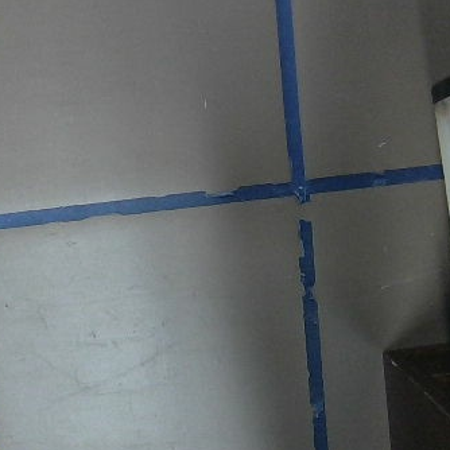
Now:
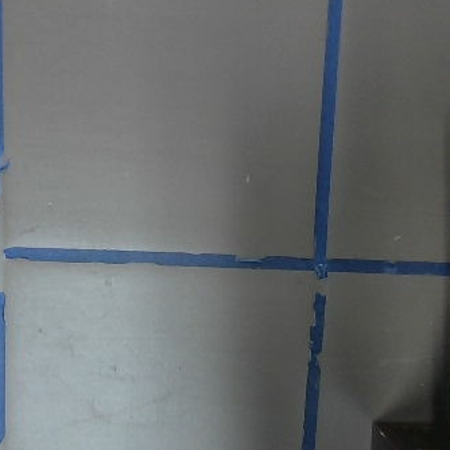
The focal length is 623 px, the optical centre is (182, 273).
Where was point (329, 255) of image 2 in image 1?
[308, 175]
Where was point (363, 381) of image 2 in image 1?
[366, 310]
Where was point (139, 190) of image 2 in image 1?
[87, 135]
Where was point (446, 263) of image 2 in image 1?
[439, 162]
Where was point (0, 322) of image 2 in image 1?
out of view
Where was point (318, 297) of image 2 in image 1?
[303, 223]
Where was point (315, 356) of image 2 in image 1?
[309, 289]
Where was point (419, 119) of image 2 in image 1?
[389, 4]
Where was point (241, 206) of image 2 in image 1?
[203, 136]
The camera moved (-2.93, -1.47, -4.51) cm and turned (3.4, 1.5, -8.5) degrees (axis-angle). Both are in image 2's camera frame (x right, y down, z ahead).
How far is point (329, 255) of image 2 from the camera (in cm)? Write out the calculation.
Match in image 1: (308, 175)
Lens distortion: small
Without the rotation = (308, 175) rotated by (-3.4, -1.5, 8.5) degrees = (301, 231)
Shift in x = 301 - 329 = -28 px
Pixels from centre = 301 - 182 = 119 px
Depth = (focal length * move right - pixels from centre * move ahead) / shift = (623 * (-2.93) - 119 * (-4.51)) / (-28) = (-1825.39 - (-536.69)) / (-28) = -1288.7 / (-28) = 46.0 cm
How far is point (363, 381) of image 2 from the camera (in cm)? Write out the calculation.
Match in image 1: (366, 310)
Lens distortion: small
Without the rotation = (366, 310) rotated by (-3.4, -1.5, 8.5) degrees = (339, 372)
Shift in x = 339 - 363 = -24 px
Pixels from centre = 339 - 182 = 157 px
Depth = (focal length * move right - pixels from centre * move ahead) / shift = (623 * (-2.93) - 157 * (-4.51)) / (-24) = (-1825.39 - (-708.07)) / (-24) = -1117.32 / (-24) = 46.6 cm
